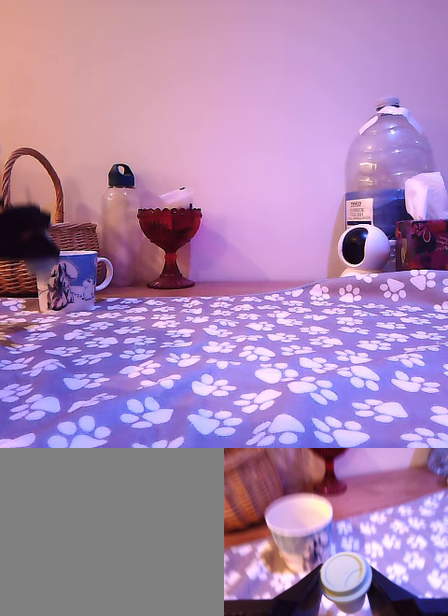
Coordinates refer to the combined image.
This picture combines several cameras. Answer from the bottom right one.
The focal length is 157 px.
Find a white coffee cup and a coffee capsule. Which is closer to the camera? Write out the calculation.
White coffee cup: at (299, 527), depth ≈ 24.8 cm
Coffee capsule: at (345, 578), depth ≈ 9.8 cm
Depths: 9.8 < 24.8
Answer: coffee capsule
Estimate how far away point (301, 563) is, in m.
0.21
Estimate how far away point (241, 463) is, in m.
0.23
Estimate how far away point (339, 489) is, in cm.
41.2
